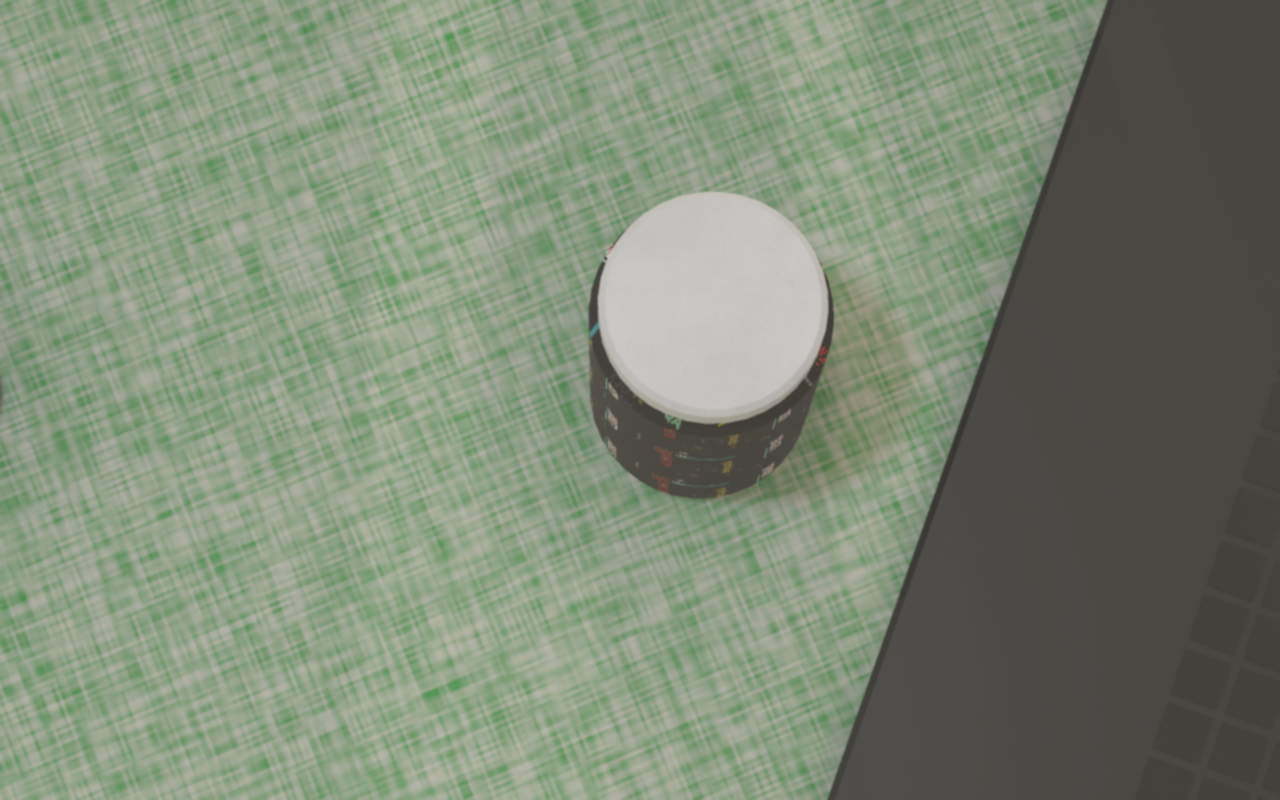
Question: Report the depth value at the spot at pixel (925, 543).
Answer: approx. 117.8 centimeters

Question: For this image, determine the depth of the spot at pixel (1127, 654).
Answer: approx. 117.3 centimeters

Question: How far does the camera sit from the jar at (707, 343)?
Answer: approx. 104.6 centimeters

